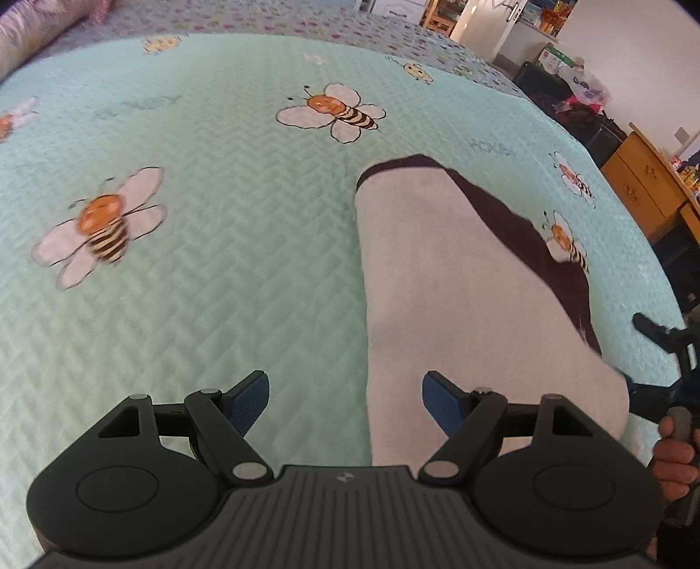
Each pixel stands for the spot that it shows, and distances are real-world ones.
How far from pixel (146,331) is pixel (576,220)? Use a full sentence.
As the crow flies, pixel (576,220) to pixel (146,331) is 24.4in.

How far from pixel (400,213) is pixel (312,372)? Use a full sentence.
As the crow flies, pixel (312,372) to pixel (400,213) is 4.9in.

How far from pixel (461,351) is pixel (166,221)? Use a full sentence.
As the crow flies, pixel (166,221) to pixel (461,351) is 9.7in.

